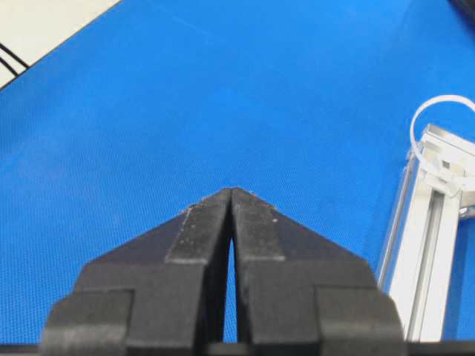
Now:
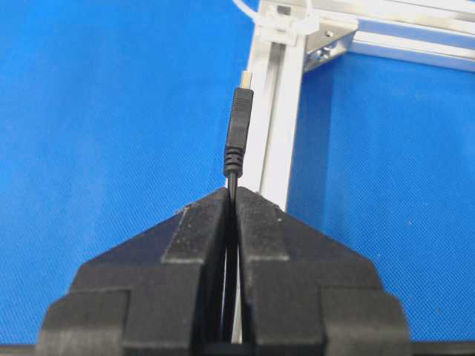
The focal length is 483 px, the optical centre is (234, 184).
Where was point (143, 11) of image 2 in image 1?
[307, 124]
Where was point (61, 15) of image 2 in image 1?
[238, 105]
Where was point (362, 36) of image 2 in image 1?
out of view
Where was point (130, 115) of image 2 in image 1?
[284, 208]
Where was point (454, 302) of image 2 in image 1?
out of view
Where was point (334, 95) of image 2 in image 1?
[467, 250]
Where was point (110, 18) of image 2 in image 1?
[279, 121]
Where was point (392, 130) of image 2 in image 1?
out of view
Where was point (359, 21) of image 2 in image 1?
out of view
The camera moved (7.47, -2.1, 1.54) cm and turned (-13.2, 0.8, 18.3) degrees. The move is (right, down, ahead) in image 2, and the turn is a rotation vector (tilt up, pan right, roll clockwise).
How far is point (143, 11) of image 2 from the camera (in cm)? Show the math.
Same point in image 1: (307, 124)
Lens distortion: small
With the camera's turn undone = (307, 124) rotated by (13.2, -0.8, -18.3) degrees = (262, -13)
Shift in x = 262 - 143 = 119 px
Pixels from centre = 262 - 234 = 28 px
Depth = (focal length · move right - pixels from centre · move ahead) / shift = (483 · 7.47 - 28 · 1.54) / 119 = (3608.01 - 43.12) / 119 = 3564.89 / 119 = 30.0 cm
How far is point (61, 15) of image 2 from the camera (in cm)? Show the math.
Same point in image 1: (238, 105)
Lens distortion: small
With the camera's turn undone = (238, 105) rotated by (13.2, -0.8, -18.3) degrees = (186, -10)
Shift in x = 186 - 61 = 125 px
Pixels from centre = 186 - 234 = -48 px
Depth = (focal length · move right - pixels from centre · move ahead) / shift = (483 · 7.47 - (-48) · 1.54) / 125 = (3608.01 - (-73.92)) / 125 = 3681.93 / 125 = 29.5 cm
